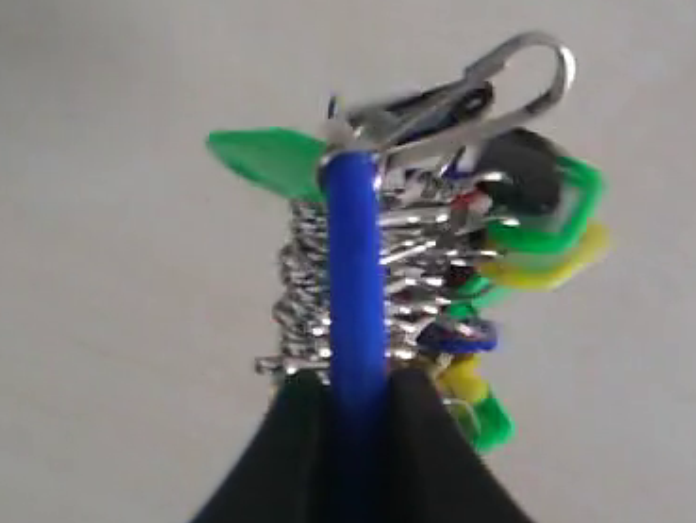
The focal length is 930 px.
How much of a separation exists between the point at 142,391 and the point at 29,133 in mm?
97

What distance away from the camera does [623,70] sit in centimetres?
33.0

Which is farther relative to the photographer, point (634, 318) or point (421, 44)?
point (634, 318)

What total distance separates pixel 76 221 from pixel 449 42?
0.462ft

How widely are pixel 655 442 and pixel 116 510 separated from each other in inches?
8.03

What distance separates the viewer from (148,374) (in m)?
0.329

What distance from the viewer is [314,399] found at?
0.108 m

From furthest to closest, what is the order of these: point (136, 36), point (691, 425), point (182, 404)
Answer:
point (691, 425) → point (182, 404) → point (136, 36)

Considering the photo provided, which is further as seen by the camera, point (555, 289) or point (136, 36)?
point (555, 289)

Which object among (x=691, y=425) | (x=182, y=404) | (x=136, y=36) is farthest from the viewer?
(x=691, y=425)

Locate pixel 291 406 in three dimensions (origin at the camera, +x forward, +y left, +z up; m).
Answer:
(0.105, 0.006, -0.016)

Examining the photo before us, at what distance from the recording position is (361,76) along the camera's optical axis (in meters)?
0.315

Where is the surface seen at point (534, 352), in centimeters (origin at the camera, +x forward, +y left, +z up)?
(35.0, -7.0, -3.4)

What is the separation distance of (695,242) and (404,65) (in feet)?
0.429

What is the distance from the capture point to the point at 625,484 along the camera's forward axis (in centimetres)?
36.9

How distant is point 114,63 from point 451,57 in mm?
114

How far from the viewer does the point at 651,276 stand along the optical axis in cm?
35.1

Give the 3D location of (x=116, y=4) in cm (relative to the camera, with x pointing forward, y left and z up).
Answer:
(29.7, 7.5, 8.3)

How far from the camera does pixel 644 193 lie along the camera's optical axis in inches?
13.47

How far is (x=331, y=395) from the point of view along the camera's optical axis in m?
0.109

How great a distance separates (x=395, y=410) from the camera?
106mm

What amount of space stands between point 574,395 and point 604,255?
2.16 inches

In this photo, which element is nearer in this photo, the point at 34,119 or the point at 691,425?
the point at 34,119
